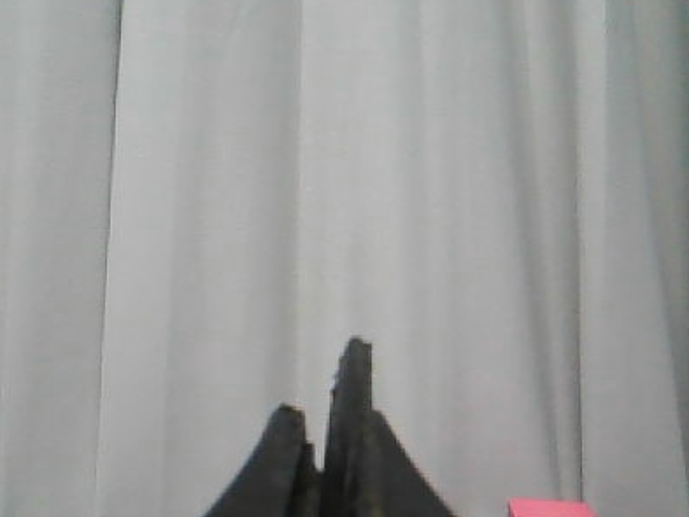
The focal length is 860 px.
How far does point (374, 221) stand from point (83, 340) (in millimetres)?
290

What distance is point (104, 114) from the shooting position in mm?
800

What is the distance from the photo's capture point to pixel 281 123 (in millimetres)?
800

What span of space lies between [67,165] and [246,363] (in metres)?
0.246

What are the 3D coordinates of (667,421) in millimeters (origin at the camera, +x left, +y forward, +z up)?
(-290, 778, -147)

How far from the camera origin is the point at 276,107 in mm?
800

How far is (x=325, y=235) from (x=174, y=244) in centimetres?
13.9

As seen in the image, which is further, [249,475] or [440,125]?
[440,125]

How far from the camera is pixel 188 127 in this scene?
2.609 feet

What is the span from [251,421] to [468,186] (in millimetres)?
293

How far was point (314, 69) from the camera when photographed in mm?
797

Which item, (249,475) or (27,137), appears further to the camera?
(27,137)

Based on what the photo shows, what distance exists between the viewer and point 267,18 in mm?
803

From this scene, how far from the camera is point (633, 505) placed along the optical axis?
781mm

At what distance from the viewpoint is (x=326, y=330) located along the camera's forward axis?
787 millimetres

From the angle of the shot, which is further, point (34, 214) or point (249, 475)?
point (34, 214)

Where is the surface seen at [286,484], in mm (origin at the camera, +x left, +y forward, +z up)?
(7, 97, -26)

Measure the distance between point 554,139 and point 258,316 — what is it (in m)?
0.317

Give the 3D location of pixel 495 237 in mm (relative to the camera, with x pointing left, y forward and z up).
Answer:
(-137, 782, 19)

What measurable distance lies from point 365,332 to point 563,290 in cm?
18.7

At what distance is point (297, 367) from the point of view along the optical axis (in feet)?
2.600
